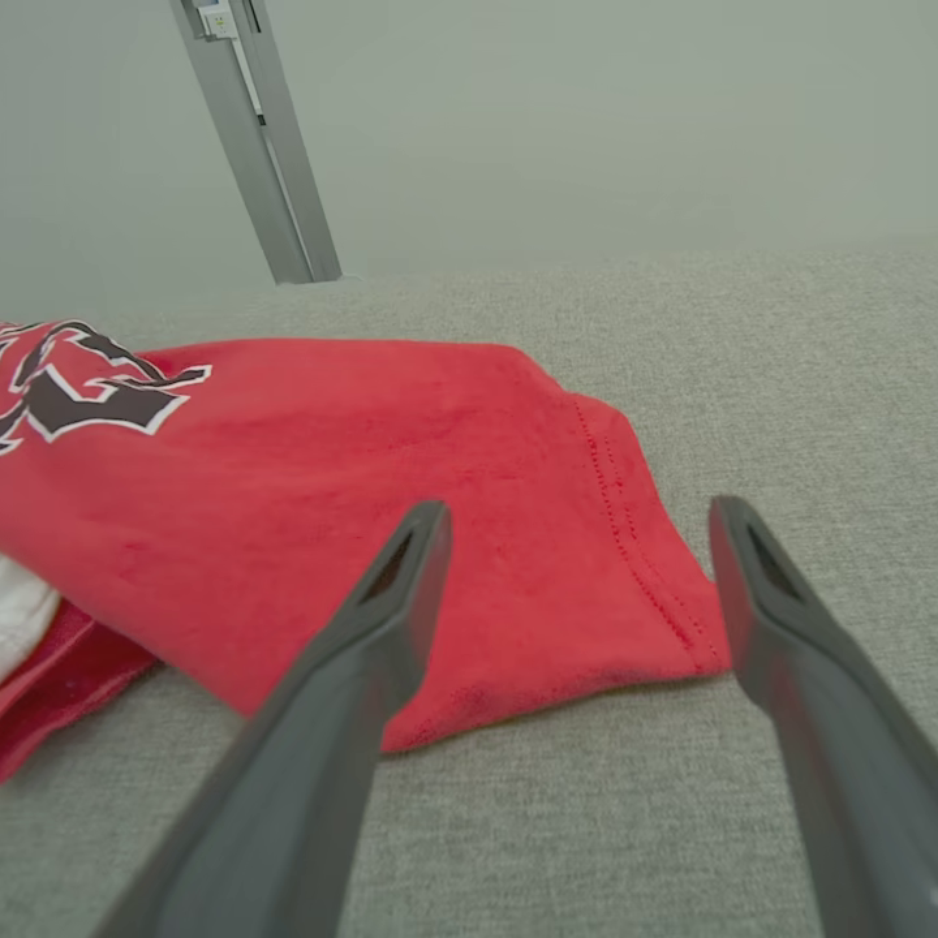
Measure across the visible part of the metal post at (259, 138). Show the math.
Physical size ≈ 7.5 cm
Opposite edges: (225, 148), (299, 127)
Size in the image = √((299 - 225)² + (148 - 127)²) = 77 px
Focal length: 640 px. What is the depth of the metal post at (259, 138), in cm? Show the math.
Distance = focal length · physical size / size in the image = 640 · 7.5 / 77 = 62.3 cm
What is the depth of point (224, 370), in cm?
22.6
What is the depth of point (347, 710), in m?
0.071
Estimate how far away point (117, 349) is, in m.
0.243
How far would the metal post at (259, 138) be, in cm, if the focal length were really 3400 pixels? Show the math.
Distance = focal length · physical size / size in the image = 3400 · 7.5 / 77 = 331.2 cm
